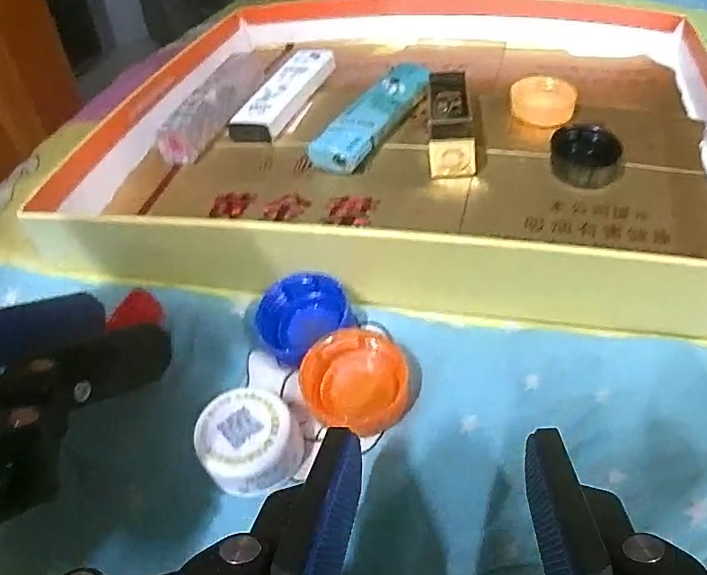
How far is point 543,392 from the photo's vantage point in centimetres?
15.0

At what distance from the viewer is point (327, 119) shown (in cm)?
26.9

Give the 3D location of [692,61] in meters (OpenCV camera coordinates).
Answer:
(0.181, -0.128, 0.245)

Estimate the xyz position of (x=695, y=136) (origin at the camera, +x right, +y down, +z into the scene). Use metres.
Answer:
(0.158, -0.073, 0.218)

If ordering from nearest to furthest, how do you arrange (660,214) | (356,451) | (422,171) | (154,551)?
(356,451), (154,551), (660,214), (422,171)

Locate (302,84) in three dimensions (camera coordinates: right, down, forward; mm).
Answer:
(-29, -105, 275)

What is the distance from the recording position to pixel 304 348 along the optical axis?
0.164m

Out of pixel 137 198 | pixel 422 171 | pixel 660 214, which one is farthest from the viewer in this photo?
pixel 137 198

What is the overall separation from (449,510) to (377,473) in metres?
0.022

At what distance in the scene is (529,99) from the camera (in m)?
0.234

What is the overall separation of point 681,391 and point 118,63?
2.882 meters

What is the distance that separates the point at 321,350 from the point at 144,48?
2.860m

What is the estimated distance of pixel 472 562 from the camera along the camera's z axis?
0.397 feet

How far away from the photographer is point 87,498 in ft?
0.501

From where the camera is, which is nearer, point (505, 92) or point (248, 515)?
point (248, 515)

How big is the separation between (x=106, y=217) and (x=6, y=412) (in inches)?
4.35

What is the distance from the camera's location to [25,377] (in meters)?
0.114

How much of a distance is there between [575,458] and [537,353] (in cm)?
3.6

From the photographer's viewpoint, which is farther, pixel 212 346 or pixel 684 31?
pixel 684 31

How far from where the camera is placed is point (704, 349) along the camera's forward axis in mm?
147

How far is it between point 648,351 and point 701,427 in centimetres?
3.0

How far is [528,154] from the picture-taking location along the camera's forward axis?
22.4 centimetres

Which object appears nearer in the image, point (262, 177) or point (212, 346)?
point (212, 346)
